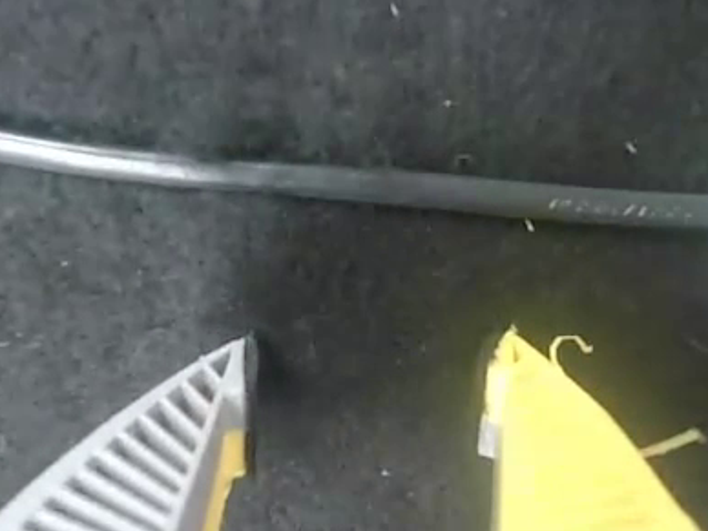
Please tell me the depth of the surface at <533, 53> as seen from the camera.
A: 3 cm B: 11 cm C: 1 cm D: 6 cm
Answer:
B: 11 cm
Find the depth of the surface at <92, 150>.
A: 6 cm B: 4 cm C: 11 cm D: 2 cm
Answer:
C: 11 cm
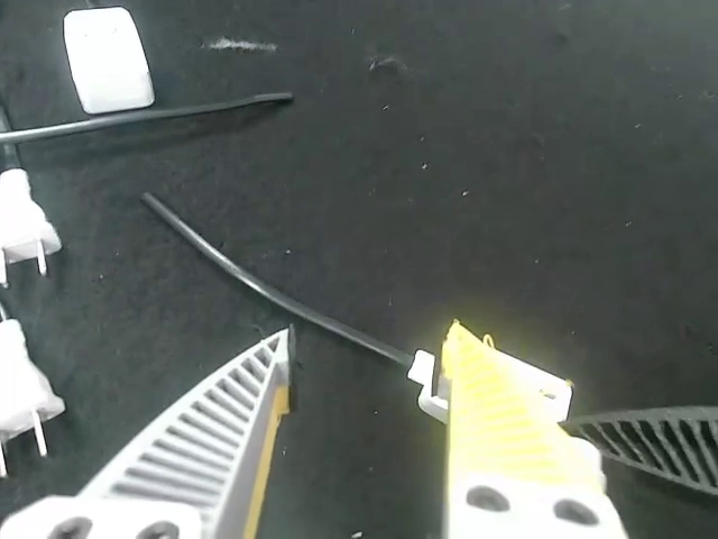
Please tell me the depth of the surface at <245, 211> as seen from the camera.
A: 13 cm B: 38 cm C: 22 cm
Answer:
C: 22 cm
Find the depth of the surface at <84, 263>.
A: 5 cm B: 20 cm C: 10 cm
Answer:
B: 20 cm
